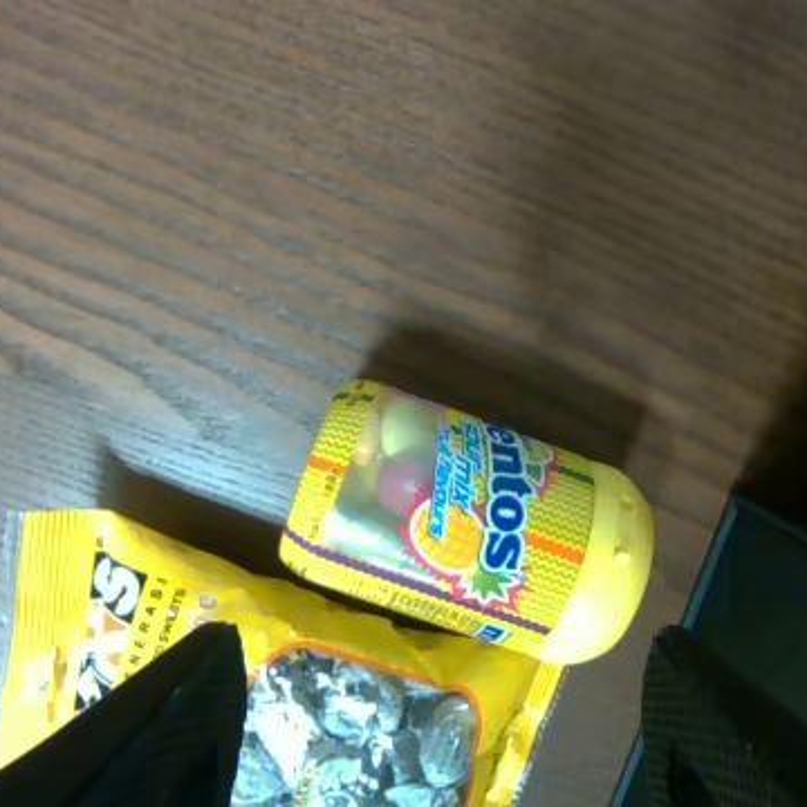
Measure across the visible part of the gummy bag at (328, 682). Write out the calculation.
Actual span: about 16.1 cm
Endpoints: (11, 633), (545, 716)
Apparent span = sqrt((545 - 11)^2 + (716 - 633)^2) = 540 px
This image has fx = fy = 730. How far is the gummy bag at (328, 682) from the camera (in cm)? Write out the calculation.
Distance from the camera = focal length * actual span / apparent span = 730 * 16.1 / 540 = 21.8 cm
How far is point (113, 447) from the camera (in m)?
0.231
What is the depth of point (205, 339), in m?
0.227
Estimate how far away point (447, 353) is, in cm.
23.0
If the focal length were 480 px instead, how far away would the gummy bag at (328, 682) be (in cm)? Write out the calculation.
Distance from the camera = focal length * actual span / apparent span = 480 * 16.1 / 540 = 14.3 cm
